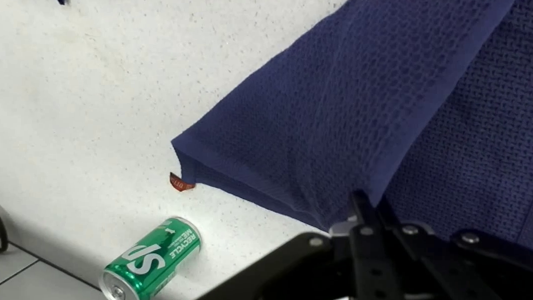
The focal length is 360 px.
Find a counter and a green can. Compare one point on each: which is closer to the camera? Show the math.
Counter: pixel (79, 130), depth ≈ 45.6 cm
Green can: pixel (153, 264), depth ≈ 38.4 cm
Compare the depths: 38.4 < 45.6
Closer to the camera: green can
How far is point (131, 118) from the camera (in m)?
0.410
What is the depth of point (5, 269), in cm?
62.5
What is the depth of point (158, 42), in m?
0.350
